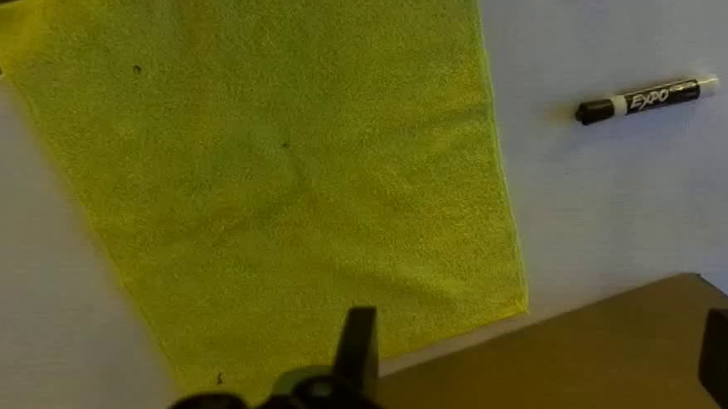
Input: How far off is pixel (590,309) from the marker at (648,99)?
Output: about 19.8cm
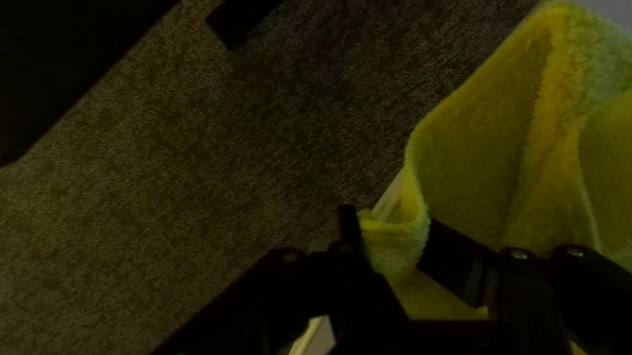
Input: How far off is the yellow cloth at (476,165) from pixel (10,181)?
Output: about 114.8cm
